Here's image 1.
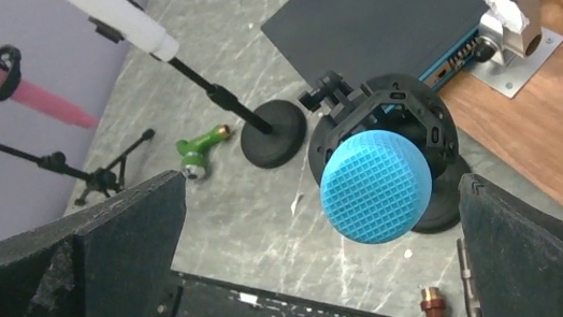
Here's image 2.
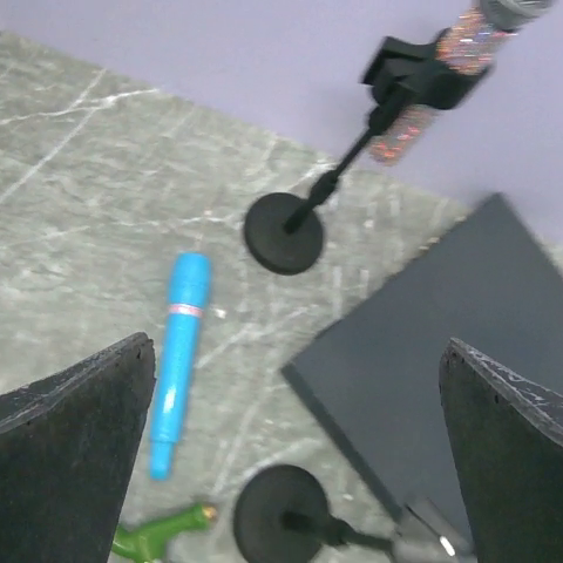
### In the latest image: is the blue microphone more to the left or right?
left

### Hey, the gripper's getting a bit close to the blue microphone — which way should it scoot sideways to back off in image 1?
left

